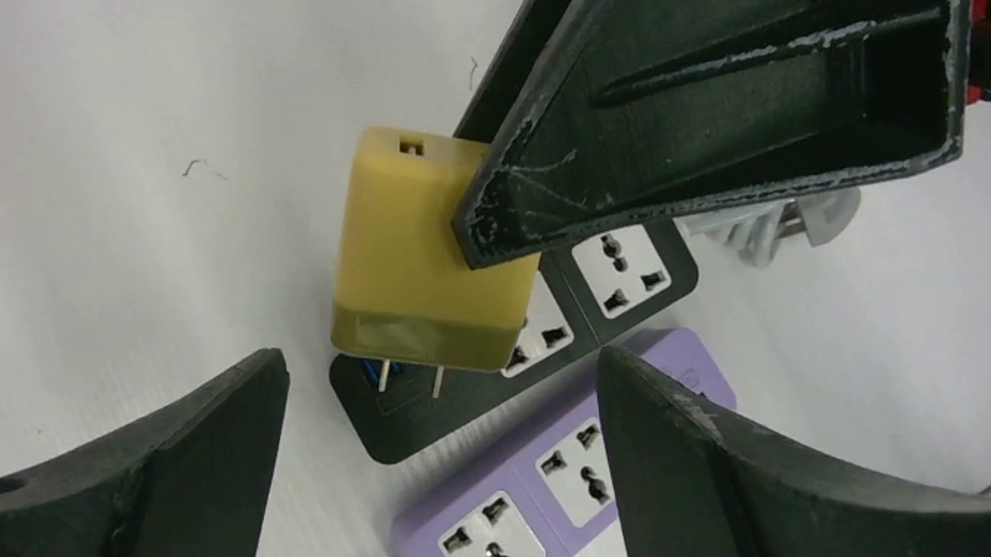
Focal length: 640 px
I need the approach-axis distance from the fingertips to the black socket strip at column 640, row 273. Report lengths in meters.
About 0.091 meters
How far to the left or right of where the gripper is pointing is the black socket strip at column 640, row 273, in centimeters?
Right 8.3 centimeters
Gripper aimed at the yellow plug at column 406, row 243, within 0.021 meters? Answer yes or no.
No
